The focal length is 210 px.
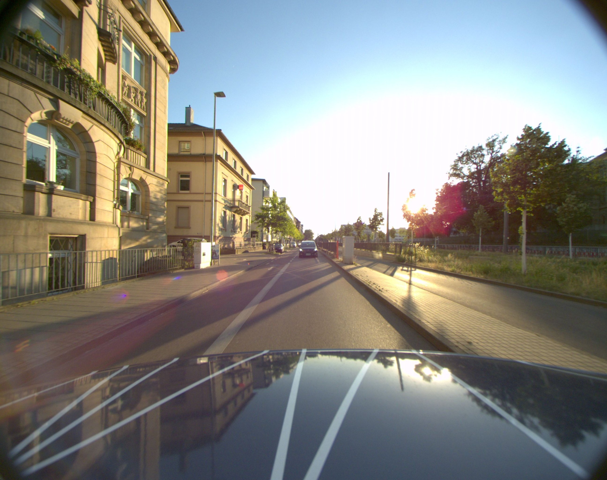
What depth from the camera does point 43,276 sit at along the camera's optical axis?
5.74 m

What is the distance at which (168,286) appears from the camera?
7346mm

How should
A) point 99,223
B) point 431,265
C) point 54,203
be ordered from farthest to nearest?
point 431,265 → point 99,223 → point 54,203

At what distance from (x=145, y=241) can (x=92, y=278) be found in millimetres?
5980

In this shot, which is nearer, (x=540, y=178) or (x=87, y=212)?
(x=87, y=212)

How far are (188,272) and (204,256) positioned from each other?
1.32m

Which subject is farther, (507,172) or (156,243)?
(156,243)

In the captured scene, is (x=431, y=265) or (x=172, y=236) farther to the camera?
(x=172, y=236)

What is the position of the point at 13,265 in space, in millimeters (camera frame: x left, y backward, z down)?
(7118, -5207, 558)

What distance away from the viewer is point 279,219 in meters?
24.0

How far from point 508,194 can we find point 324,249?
2257 centimetres

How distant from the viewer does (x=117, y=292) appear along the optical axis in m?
6.37

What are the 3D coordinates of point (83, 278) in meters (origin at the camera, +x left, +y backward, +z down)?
(6.98, -6.72, 1.13)

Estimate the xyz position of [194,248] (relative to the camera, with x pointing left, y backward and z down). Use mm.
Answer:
(6607, -12842, 355)

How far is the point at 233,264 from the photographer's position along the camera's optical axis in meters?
14.5

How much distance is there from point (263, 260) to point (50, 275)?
12.3 meters

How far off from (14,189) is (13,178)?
27 cm

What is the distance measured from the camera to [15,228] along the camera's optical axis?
5.23 meters

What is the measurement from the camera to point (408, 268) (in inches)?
541

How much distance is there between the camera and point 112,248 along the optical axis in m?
8.12

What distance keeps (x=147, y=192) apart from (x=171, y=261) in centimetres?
450

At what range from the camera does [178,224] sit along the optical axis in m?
22.0

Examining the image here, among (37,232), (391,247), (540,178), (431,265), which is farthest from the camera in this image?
(391,247)
